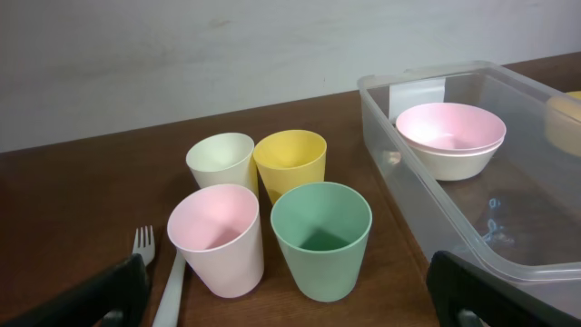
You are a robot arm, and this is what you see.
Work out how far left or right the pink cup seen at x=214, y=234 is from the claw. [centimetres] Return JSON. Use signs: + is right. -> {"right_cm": -7.5}
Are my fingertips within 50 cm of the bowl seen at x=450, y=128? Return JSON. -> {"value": true}
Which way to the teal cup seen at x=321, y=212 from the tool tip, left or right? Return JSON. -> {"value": "right"}
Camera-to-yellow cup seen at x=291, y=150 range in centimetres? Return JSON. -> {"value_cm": 34.6}
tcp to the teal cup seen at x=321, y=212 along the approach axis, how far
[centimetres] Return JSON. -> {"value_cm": 15.1}
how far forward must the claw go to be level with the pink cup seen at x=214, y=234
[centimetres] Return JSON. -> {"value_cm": 15.7}
